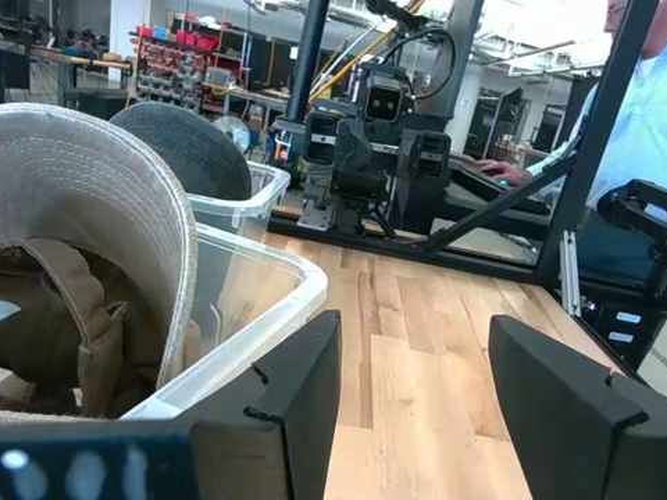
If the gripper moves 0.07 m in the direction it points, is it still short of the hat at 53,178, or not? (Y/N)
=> Y
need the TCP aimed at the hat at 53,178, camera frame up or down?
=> up
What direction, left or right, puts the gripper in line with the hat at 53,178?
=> left
